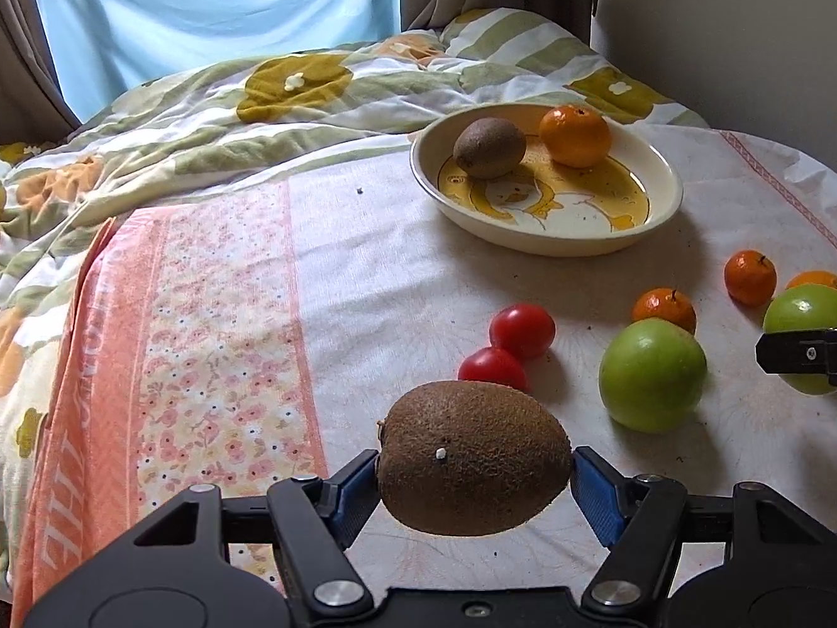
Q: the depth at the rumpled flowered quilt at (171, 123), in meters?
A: 0.771 m
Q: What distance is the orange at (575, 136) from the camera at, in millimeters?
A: 323 mm
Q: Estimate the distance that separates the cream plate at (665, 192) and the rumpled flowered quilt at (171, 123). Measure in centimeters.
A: 100.1 cm
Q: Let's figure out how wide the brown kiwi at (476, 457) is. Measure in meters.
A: 0.055 m
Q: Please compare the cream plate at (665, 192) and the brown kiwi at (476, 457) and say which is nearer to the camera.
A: the brown kiwi
